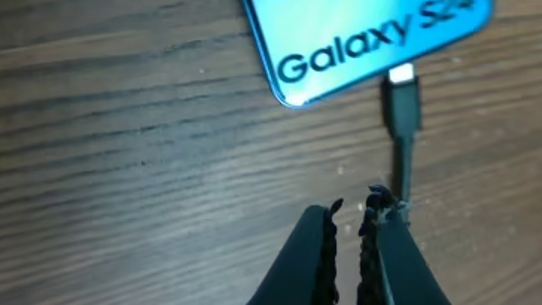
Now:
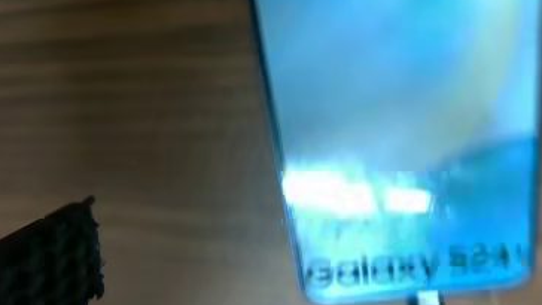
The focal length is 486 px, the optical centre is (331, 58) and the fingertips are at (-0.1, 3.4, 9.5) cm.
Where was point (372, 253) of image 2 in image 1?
[344, 34]
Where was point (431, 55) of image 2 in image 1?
out of view
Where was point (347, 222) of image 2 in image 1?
[312, 0]
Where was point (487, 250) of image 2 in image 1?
out of view
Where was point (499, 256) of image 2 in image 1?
[463, 0]
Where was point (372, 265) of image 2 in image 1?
[346, 44]
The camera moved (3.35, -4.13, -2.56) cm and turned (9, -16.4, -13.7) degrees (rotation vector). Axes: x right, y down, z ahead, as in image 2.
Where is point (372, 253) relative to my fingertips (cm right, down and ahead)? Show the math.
Same point in image 1: (344, 34)
Lens distortion: small
Corrected for the turn = (344, 34) rotated by (-9, 16.4, 13.7) degrees = (484, 132)
Disparity in y = 132 - 253 = -121 px
Pixels from centre = 132 - 58 = 74 px
Depth = (focal length * move down - pixels from centre * move ahead) / disparity = (486 * (-4.13) - 74 * (-2.56)) / (-121) = (-2007.18 - (-189.44)) / (-121) = -1817.74 / (-121) = 15.0 cm
Right of the camera = (x - centre x) * depth / focal length = (372 - 331) * 15.0 / 486 = 1.3 cm
Down from the camera = (y - centre y) * depth / focal length = (253 - 58) * 15.0 / 486 = 6.0 cm
From the fingertips = (right, down, depth) - fingertips = (1.3, 6.0, 15.0) - (-0.1, 3.4, 9.5) = (1.4, 2.6, 5.5) cm
Is that point where the fingertips would close? no
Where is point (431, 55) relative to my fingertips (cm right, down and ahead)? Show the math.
Same point in image 1: out of view, so can't triangulate
Estimated depth ≈ 12.4 cm
Right of the camera = (x - centre x) * depth / focal length = (431 - 331) * 12.4 / 486 = 2.6 cm
Down from the camera = (y - centre y) * depth / focal length = (55 - 58) * 12.4 / 486 = -0.1 cm
From the fingertips = (right, down, depth) - fingertips = (2.6, -0.1, 12.4) - (-0.1, 3.4, 9.5) = (2.7, -3.5, 2.9) cm
Is that point where the fingertips would close? no
